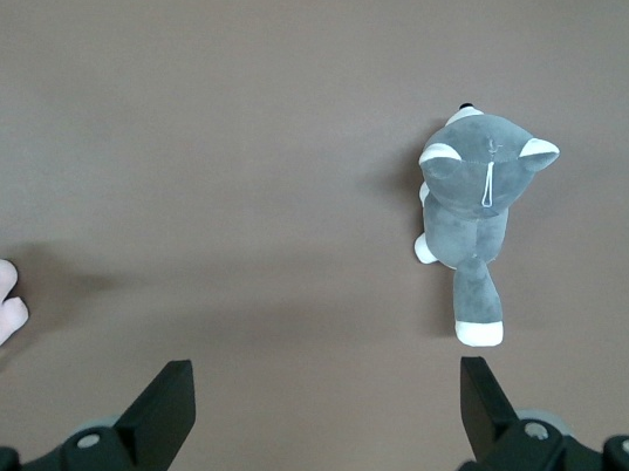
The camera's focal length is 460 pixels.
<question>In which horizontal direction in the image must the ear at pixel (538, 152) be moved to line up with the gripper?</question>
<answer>left</answer>
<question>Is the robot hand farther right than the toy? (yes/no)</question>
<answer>no</answer>
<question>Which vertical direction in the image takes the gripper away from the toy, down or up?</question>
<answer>down</answer>
